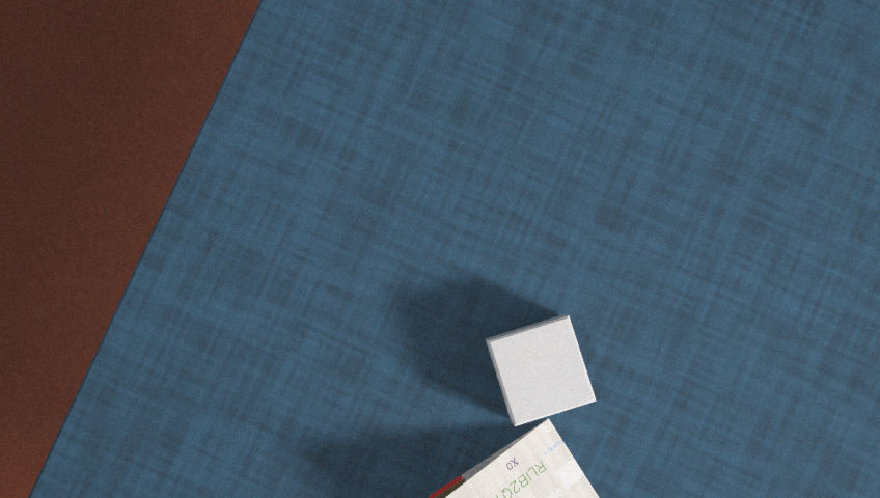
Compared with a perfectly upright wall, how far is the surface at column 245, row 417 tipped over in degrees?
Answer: About 90 deg.
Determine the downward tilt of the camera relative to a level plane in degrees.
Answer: About 87 deg.
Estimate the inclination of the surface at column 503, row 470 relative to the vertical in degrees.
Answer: About 65 deg.
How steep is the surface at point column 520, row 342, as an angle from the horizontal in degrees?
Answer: About 0 deg.
